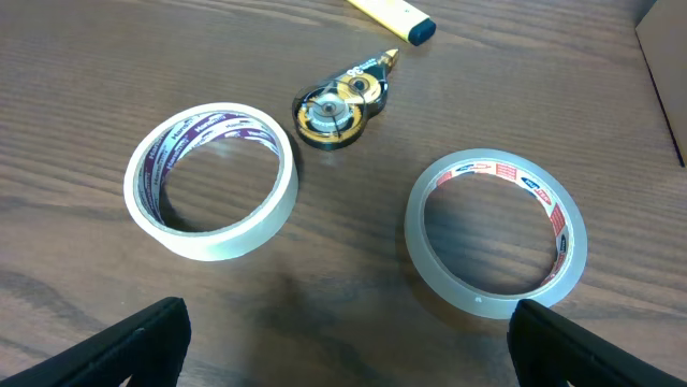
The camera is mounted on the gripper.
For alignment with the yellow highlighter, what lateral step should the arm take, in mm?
51 mm to the right
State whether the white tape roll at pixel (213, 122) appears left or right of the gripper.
Left
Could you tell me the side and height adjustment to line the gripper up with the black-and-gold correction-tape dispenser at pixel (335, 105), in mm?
6 mm to the left, 25 mm up
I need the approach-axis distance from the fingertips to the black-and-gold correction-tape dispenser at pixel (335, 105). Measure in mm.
152 mm
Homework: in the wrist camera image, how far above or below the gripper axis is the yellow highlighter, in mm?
70 mm up
